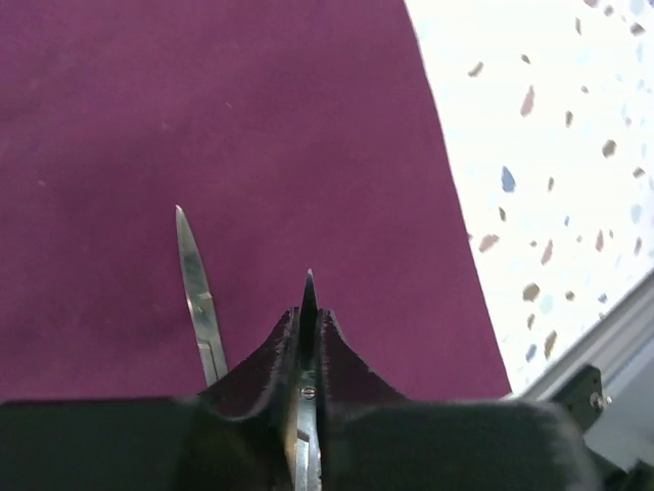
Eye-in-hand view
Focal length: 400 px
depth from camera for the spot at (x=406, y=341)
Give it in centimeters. 25.4 centimeters
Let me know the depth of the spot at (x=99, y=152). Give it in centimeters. 15.1 centimeters
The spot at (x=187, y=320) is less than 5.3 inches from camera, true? no
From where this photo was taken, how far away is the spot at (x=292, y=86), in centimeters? 18.2 centimeters
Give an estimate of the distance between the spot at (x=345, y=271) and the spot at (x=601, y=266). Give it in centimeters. 27.6 centimeters
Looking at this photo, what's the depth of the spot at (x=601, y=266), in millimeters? 360 millimeters
